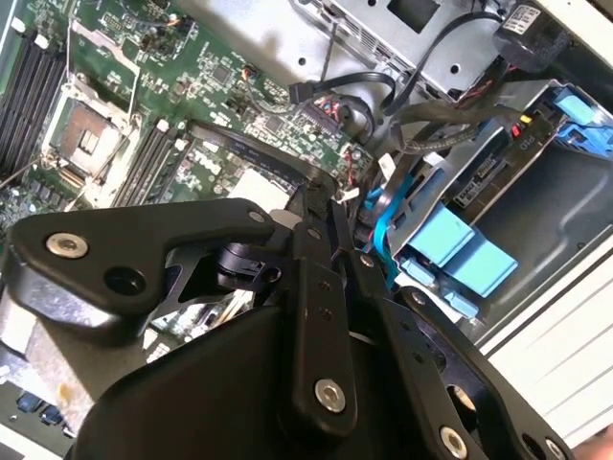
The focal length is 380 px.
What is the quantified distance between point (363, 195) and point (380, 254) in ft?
0.138

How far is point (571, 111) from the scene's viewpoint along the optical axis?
6.50 inches

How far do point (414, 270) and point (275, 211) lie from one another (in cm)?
10.3

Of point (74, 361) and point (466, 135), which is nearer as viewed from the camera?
point (74, 361)

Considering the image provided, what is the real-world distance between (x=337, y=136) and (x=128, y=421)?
0.289 metres

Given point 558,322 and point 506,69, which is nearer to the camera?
point 506,69

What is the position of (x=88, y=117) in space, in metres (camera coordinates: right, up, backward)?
(-0.193, 0.100, -0.335)

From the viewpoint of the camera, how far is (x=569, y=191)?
0.225 metres

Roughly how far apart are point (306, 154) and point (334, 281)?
0.796ft

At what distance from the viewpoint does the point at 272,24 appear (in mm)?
306

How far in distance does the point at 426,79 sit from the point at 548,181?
10.8 cm

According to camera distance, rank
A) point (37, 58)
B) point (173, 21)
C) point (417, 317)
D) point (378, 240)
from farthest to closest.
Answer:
point (37, 58) → point (173, 21) → point (378, 240) → point (417, 317)

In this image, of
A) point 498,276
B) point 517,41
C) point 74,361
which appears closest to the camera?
point 74,361

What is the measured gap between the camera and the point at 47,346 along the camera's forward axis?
6.3 cm

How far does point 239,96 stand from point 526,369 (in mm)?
392

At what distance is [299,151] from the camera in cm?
32.6

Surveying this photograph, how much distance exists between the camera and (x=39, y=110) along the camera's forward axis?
340mm

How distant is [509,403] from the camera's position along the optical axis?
8.6 centimetres

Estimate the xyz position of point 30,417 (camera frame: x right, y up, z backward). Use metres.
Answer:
(-0.218, -0.149, -0.298)

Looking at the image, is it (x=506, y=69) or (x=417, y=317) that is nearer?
(x=417, y=317)

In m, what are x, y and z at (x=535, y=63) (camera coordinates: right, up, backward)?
(0.111, 0.080, -0.181)

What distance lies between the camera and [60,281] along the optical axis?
6.1cm

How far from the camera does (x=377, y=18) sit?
215mm
